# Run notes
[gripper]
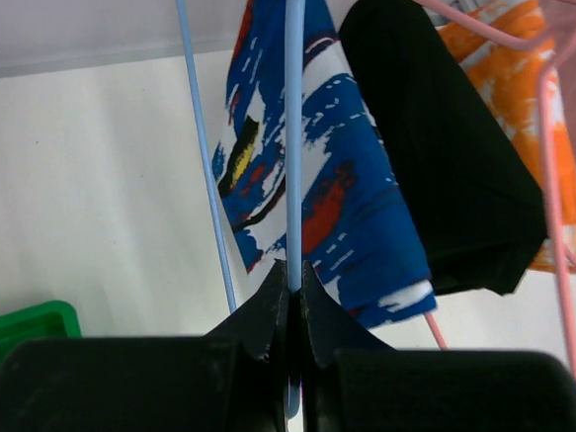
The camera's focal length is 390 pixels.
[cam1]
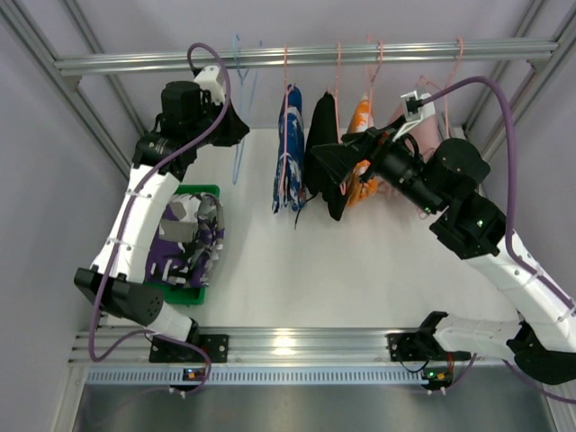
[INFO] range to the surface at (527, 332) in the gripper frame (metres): 0.61
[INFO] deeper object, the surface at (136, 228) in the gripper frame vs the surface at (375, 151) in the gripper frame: surface at (136, 228) in the gripper frame
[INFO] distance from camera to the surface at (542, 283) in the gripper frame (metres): 0.64
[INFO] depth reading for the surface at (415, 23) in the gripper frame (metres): 0.30
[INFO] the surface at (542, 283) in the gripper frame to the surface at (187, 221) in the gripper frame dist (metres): 0.58
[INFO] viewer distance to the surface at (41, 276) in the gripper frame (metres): 0.43
